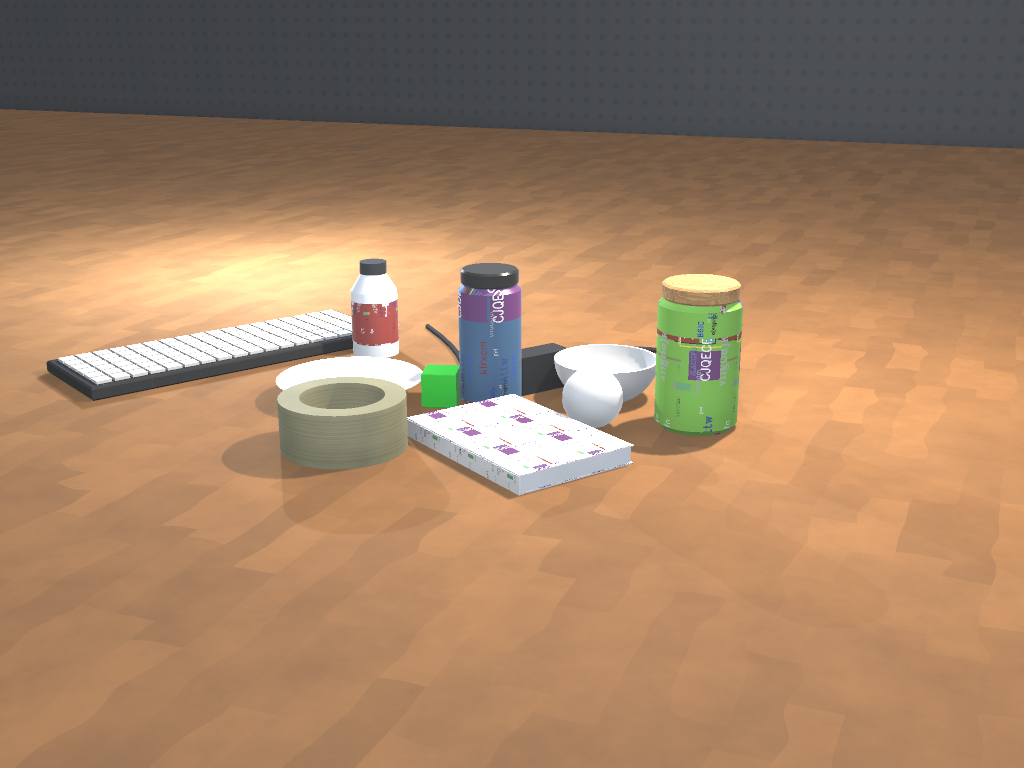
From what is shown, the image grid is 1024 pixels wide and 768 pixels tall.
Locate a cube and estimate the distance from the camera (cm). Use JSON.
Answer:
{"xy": [440, 386], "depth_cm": 118.4}

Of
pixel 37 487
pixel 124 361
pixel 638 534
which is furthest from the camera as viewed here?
pixel 124 361

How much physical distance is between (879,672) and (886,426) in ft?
1.499

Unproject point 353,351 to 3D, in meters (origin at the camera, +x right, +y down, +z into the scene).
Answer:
(-0.180, -0.037, 1.376)

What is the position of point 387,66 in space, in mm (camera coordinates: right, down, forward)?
(-407, -1038, 3966)

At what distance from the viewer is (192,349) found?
133.5 centimetres

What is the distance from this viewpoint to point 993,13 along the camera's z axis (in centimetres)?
322.2

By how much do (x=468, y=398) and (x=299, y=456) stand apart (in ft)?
0.678

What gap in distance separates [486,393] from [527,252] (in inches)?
31.22

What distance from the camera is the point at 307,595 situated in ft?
2.673

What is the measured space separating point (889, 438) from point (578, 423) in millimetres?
284

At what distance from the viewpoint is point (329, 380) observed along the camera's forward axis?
1.118 meters

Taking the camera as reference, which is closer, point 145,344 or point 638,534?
point 638,534

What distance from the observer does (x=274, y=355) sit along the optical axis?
52.52 inches

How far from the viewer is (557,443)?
1.045 meters

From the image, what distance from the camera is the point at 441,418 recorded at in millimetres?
1110

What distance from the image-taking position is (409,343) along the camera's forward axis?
55.88 inches

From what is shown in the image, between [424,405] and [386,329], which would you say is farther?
[386,329]

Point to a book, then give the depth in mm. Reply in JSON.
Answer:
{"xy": [519, 443], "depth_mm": 1046}
